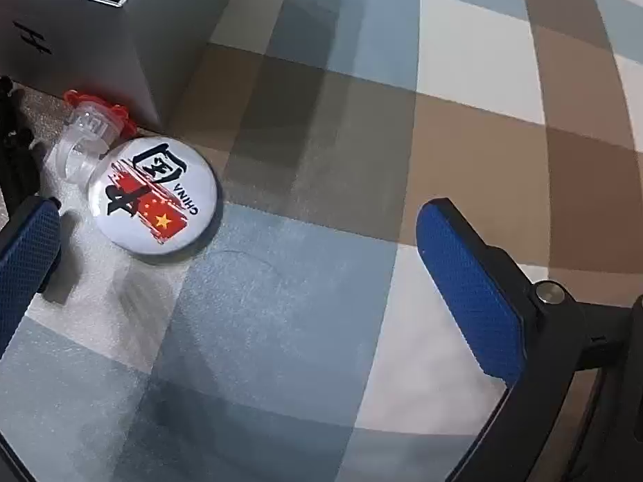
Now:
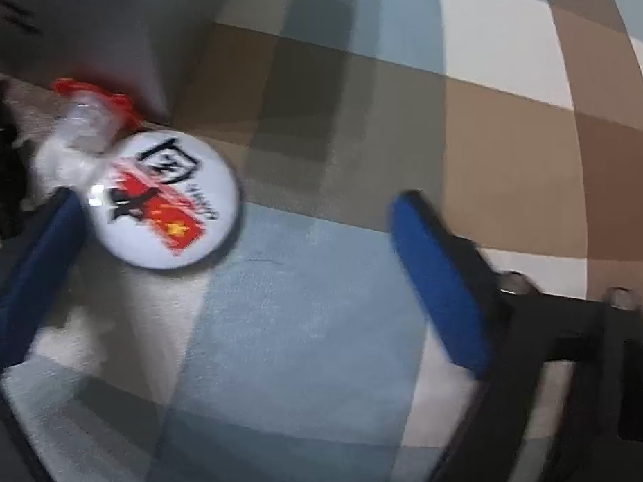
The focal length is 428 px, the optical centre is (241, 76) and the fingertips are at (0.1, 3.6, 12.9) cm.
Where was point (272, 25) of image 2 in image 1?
[259, 45]
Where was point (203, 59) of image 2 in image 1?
[195, 75]
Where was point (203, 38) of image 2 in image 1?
[196, 56]
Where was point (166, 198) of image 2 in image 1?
[155, 195]
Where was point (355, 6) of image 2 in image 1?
[336, 27]
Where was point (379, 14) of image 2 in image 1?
[358, 35]
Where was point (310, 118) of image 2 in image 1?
[287, 129]
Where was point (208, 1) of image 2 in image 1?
[201, 24]
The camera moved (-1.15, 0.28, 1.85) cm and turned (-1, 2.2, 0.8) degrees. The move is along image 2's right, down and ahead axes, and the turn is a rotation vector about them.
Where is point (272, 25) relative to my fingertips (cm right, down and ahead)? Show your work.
Match in image 1: (259, 45)
Lens distortion: small
With the camera's turn undone = (259, 45) rotated by (1, -2.2, -0.8) degrees = (242, 37)
Shift in x = 242 - 272 = -30 px
Pixels from centre = 242 - 241 = 1 px
Depth = (focal length * move right - pixels from centre * move ahead) / shift = (428 * (-1.15) - 1 * 1.85) / (-30) = (-492.2 - 1.85) / (-30) = -494.05 / (-30) = 16.5 cm
Right of the camera = (x - centre x) * depth / focal length = (272 - 241) * 16.5 / 428 = 1.2 cm
Down from the camera = (y - centre y) * depth / focal length = (25 - 76) * 16.5 / 428 = -2.0 cm
Offset = (right, down, depth) - fingertips = (1.2, -2.0, 16.5) - (0.1, 3.6, 12.9) = (1.1, -5.6, 3.6) cm
If I closed now, would that point be between the fingertips? no
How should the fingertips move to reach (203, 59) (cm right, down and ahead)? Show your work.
Match in image 1: (195, 75)
Lens distortion: small
With the camera's turn undone = (195, 75) rotated by (1, -2.2, -0.8) degrees = (178, 68)
Shift in x = 178 - 203 = -25 px
Pixels from centre = 178 - 241 = -63 px
Depth = (focal length * move right - pixels from centre * move ahead) / shift = (428 * (-1.15) - (-63) * 1.85) / (-25) = (-492.2 - (-116.55)) / (-25) = -375.65 / (-25) = 15.0 cm
Right of the camera = (x - centre x) * depth / focal length = (203 - 241) * 15.0 / 428 = -1.3 cm
Down from the camera = (y - centre y) * depth / focal length = (59 - 76) * 15.0 / 428 = -0.6 cm
Offset = (right, down, depth) - fingertips = (-1.3, -0.6, 15.0) - (0.1, 3.6, 12.9) = (-1.4, -4.2, 2.1) cm
If I closed now, would that point be between the fingertips? no
